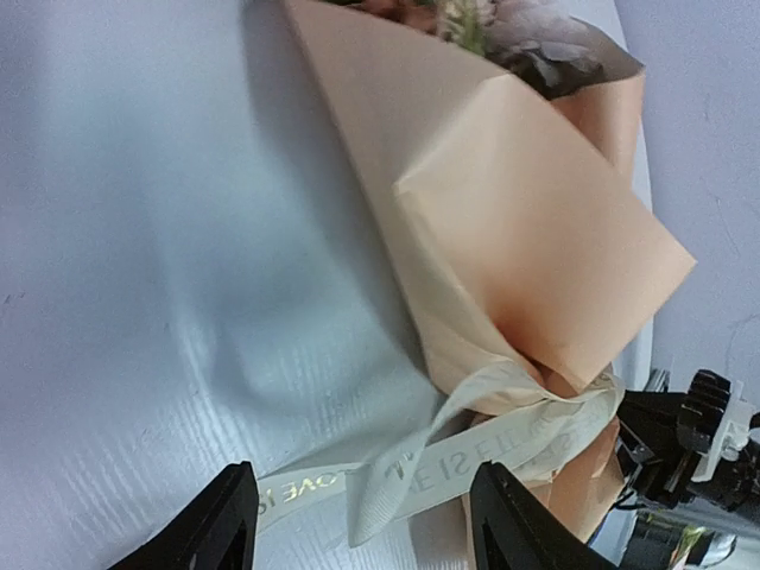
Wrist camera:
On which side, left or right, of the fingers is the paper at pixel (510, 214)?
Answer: right
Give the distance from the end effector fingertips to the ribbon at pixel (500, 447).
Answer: 10.5 centimeters
